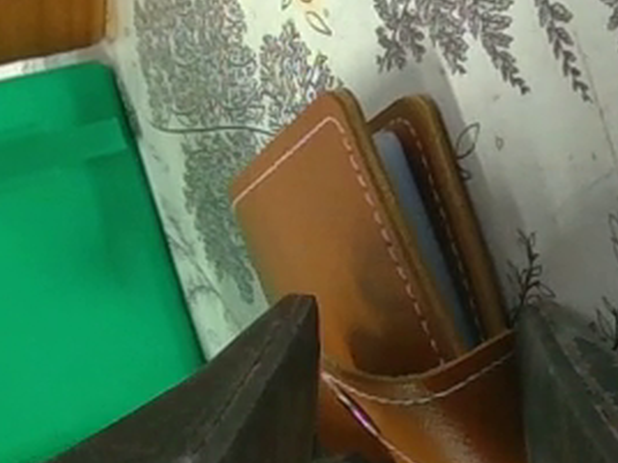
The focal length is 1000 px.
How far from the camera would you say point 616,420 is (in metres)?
0.093

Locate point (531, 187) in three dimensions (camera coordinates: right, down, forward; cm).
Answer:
(3.2, -0.6, 14.1)

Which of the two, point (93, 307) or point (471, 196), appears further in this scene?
point (93, 307)

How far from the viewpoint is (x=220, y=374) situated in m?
0.113

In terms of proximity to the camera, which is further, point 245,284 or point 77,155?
point 77,155

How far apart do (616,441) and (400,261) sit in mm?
66

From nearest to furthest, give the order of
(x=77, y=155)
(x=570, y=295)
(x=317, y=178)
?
(x=570, y=295), (x=317, y=178), (x=77, y=155)

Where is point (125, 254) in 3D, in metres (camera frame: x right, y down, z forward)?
(-0.056, 0.007, 0.323)

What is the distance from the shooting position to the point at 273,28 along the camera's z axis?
20.6 cm

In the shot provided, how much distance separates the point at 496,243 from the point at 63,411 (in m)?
0.193

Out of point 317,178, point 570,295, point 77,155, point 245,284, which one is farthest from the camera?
point 77,155

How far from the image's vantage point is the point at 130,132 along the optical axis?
0.326 metres

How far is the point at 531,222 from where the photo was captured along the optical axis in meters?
0.144

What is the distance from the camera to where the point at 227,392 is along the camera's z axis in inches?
4.12

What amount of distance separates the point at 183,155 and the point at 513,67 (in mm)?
163

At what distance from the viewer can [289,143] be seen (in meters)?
0.173

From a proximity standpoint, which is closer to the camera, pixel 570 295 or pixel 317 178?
pixel 570 295

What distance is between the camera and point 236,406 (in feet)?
0.332

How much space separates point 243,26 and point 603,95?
0.375 feet

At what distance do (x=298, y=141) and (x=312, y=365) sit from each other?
4.7 cm

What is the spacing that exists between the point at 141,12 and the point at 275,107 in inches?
3.32

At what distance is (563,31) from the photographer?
12.5 centimetres

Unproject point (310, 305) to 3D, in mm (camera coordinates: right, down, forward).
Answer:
(1, 10, 143)
